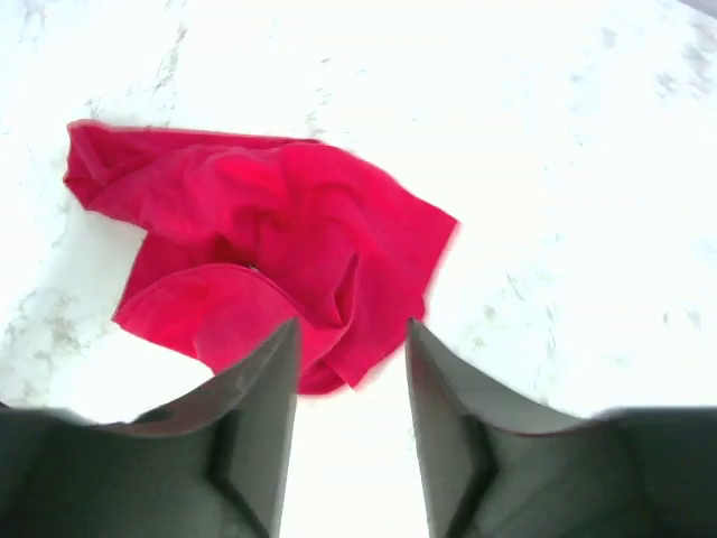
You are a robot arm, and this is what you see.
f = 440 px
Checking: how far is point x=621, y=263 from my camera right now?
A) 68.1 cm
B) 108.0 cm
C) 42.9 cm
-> C) 42.9 cm
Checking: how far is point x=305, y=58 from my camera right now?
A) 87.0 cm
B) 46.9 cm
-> B) 46.9 cm
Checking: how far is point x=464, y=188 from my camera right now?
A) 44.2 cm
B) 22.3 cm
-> A) 44.2 cm
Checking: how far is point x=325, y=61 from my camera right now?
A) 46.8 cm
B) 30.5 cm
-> A) 46.8 cm
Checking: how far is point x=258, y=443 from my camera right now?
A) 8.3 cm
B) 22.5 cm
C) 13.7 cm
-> A) 8.3 cm
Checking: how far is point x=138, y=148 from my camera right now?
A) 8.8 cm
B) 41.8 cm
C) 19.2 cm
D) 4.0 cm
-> B) 41.8 cm
